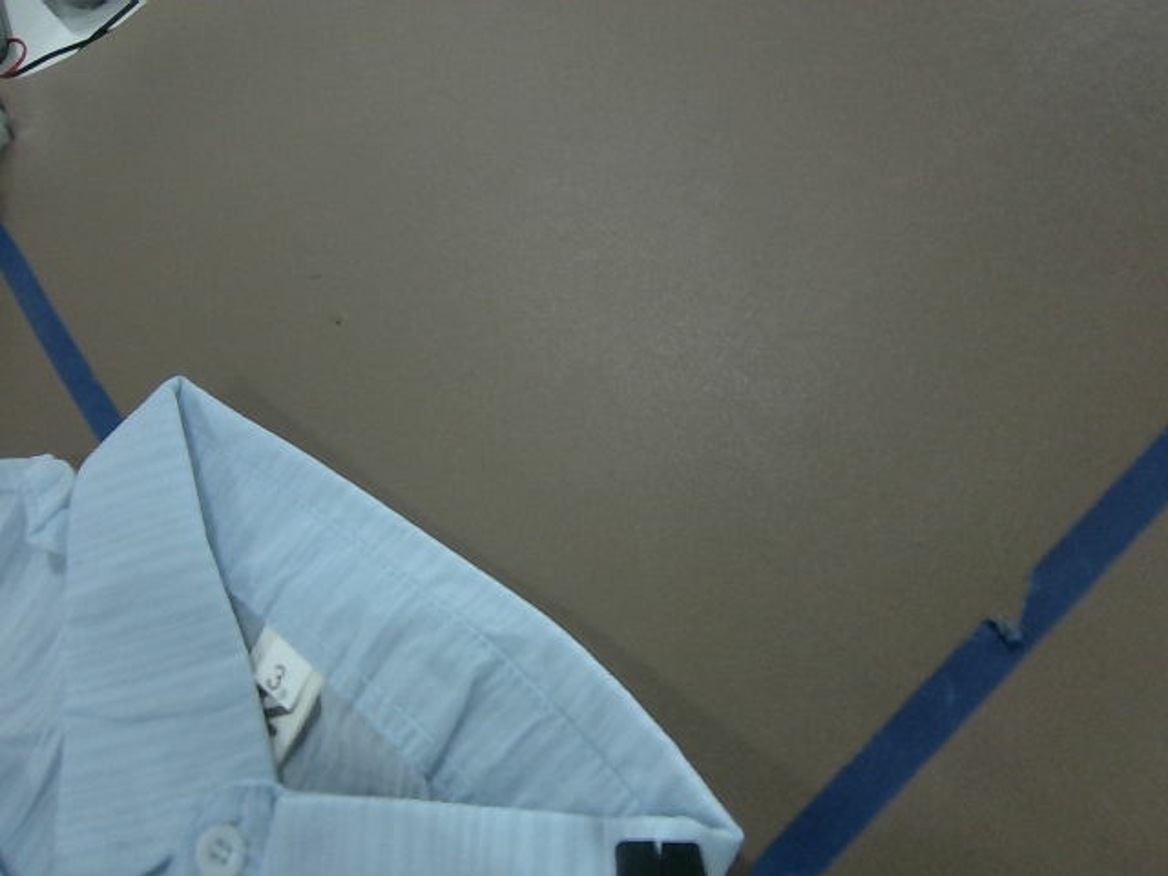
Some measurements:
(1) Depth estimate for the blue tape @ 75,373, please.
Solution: About 279 millimeters.
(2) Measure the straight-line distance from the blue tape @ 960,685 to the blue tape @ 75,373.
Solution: About 277 millimeters.
